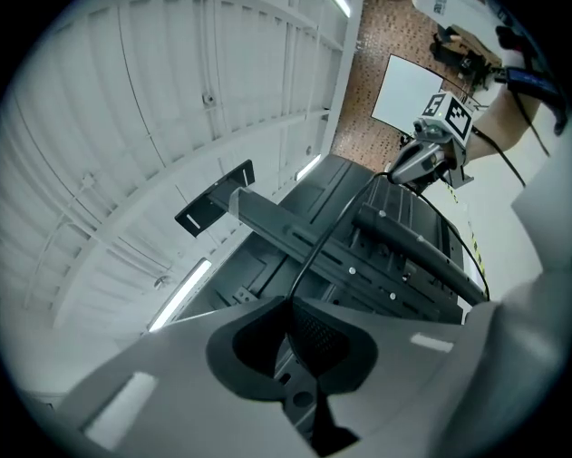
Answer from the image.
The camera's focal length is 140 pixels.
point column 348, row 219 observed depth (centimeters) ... 36.2
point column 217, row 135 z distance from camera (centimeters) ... 119.5
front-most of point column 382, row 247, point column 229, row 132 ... point column 382, row 247
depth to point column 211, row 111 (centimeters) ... 97.2
